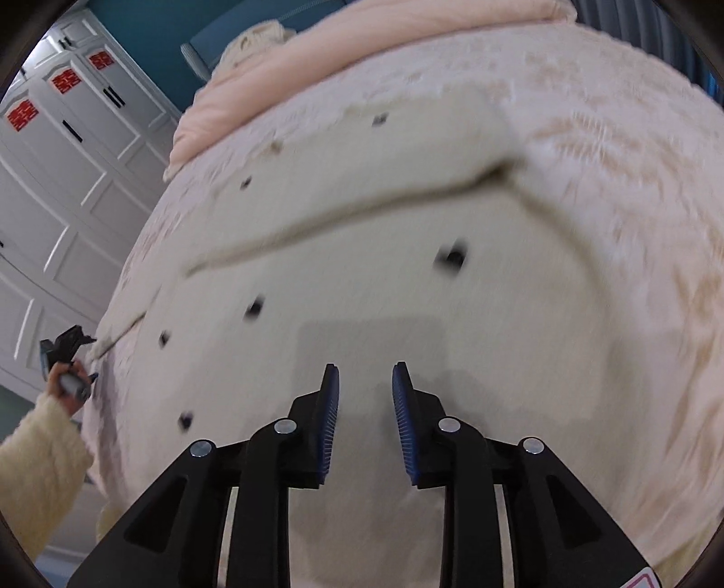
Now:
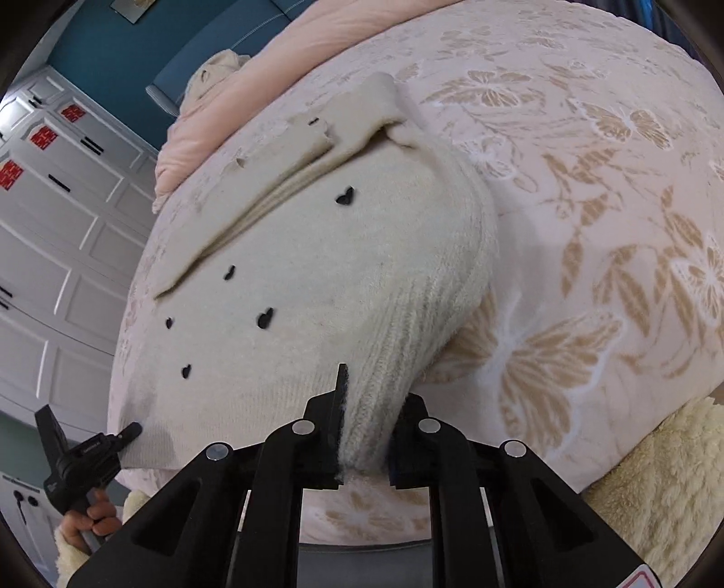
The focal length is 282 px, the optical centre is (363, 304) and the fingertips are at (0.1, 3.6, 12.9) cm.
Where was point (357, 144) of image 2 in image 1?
[466, 178]
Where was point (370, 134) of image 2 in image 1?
[486, 170]
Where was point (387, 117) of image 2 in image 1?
[511, 154]
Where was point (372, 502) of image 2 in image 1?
out of view
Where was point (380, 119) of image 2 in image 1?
[502, 154]
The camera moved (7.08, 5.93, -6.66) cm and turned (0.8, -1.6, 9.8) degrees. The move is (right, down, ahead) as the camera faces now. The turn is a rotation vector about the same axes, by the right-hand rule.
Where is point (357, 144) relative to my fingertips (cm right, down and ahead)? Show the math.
Same point in image 1: (466, 178)
Lens distortion: too large to triangulate
Depth by eye ~ 26.0 cm
Right of the camera ~ -0.7 cm
Down from the camera ~ -16.8 cm
Offset = (right, down, depth) - fingertips = (-0.7, -16.8, 26.0) - (0.1, 3.6, 12.9) = (-0.8, -20.4, 13.1) cm
Would closing now pinch that exact spot? no
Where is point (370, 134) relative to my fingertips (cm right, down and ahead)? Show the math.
Same point in image 1: (486, 170)
Lens distortion: too large to triangulate
Depth by eye ~ 25.1 cm
Right of the camera ~ 0.7 cm
Down from the camera ~ -17.5 cm
Offset = (right, down, depth) - fingertips = (0.7, -17.5, 25.1) - (0.1, 3.6, 12.9) = (0.6, -21.1, 12.2) cm
Would closing now pinch that exact spot? no
